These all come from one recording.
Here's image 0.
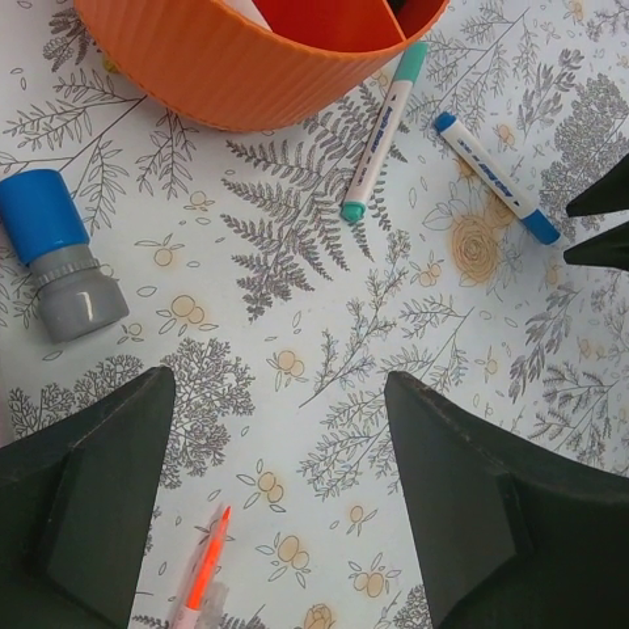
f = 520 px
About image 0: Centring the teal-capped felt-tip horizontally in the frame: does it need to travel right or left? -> left
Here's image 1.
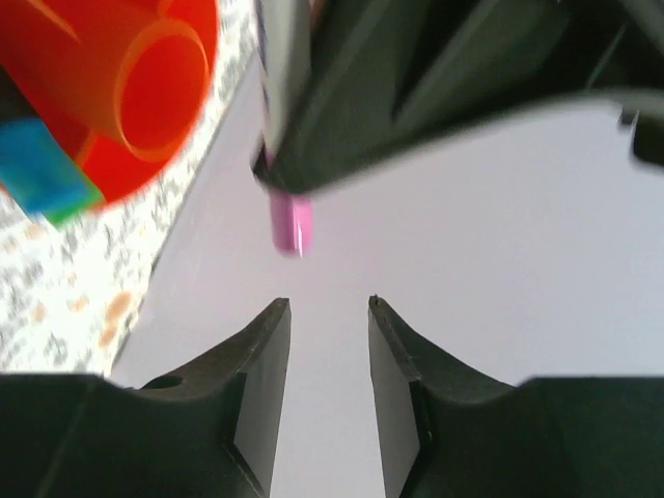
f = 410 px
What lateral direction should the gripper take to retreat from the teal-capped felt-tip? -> right
